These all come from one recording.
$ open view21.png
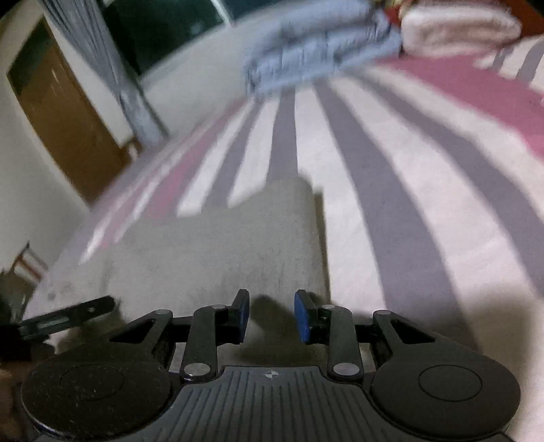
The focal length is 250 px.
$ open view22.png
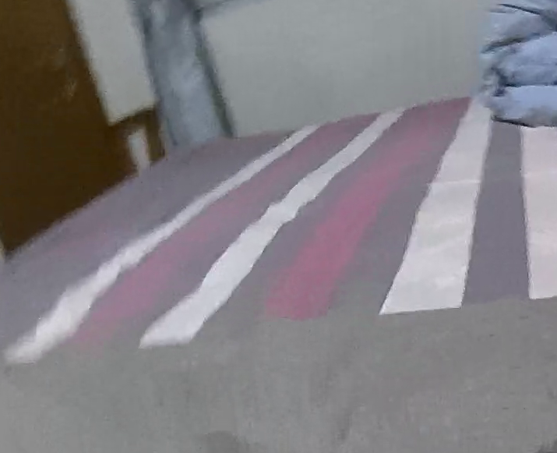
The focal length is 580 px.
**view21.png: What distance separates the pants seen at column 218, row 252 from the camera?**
21.6 centimeters

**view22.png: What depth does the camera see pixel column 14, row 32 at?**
202.3 centimeters

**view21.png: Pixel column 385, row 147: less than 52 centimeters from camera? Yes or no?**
yes

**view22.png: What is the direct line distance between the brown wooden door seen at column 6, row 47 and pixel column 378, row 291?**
214.5 centimeters

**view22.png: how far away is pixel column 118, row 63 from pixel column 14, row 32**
49.3 centimeters

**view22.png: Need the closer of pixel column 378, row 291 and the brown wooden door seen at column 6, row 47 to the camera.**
pixel column 378, row 291

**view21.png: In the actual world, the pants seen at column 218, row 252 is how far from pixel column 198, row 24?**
184.8 centimeters

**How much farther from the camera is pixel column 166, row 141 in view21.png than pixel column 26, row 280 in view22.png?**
41.1 centimeters

